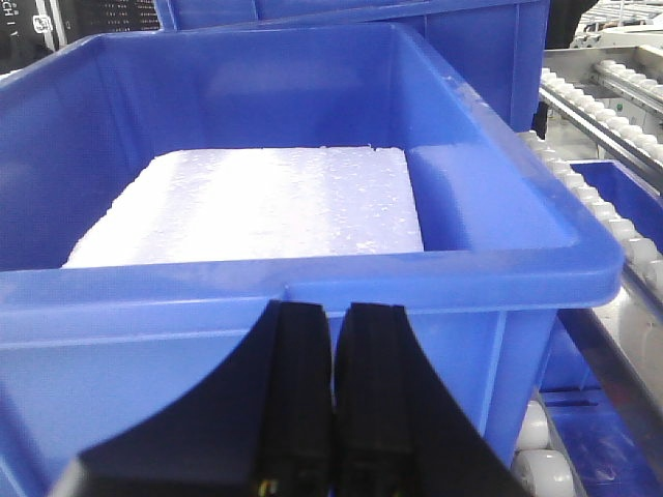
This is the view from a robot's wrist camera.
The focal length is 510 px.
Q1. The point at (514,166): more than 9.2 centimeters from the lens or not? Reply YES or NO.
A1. YES

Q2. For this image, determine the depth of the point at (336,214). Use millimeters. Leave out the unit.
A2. 380

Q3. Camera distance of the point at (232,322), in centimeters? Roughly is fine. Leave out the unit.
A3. 15

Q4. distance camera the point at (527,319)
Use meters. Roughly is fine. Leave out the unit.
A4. 0.19

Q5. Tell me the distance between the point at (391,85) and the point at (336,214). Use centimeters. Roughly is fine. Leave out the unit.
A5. 25

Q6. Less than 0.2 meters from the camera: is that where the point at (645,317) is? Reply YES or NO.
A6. NO

